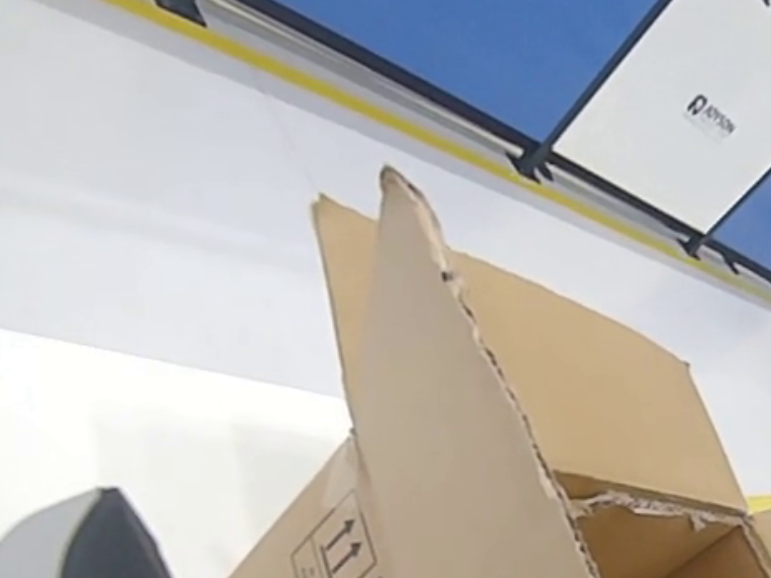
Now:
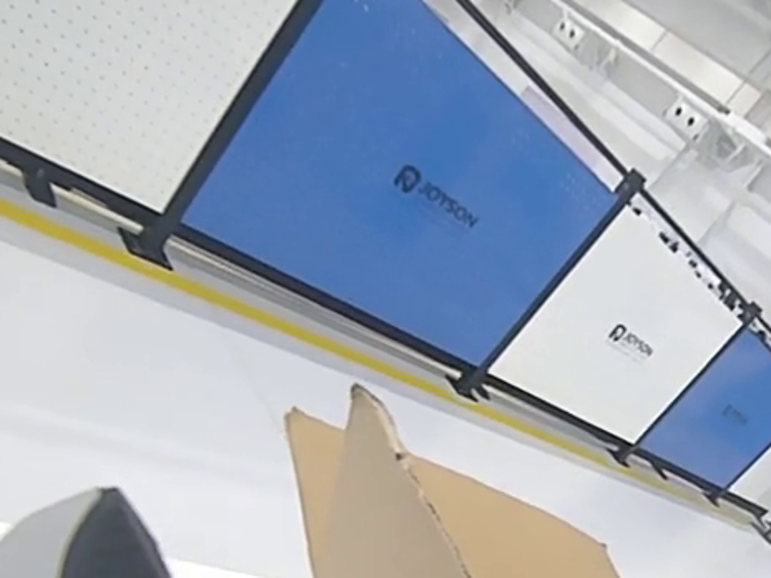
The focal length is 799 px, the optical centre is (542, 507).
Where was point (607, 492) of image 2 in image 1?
[675, 288]
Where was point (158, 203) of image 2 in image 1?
out of view
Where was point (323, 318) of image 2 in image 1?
[371, 85]
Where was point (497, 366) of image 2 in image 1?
[562, 142]
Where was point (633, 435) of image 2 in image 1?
[706, 224]
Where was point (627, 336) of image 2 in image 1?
[707, 109]
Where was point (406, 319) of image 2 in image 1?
[462, 87]
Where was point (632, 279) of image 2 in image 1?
[717, 39]
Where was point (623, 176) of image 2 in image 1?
out of view
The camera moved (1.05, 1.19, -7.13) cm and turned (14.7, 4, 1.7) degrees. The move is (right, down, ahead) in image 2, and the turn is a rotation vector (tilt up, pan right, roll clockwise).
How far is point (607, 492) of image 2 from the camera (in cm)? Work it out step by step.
Match in image 1: (675, 288)
Lens distortion: small
Corrected for the turn = (675, 288) rotated by (-14.7, -4, -1.7) degrees = (611, 496)
Parallax in x = 611 − 607 = 4 px, too small to triangulate
Depth ≈ 395.0 cm
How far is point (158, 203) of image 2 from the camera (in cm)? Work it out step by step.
Match in image 1: out of view, so can't triangulate
Depth ≈ 224.7 cm
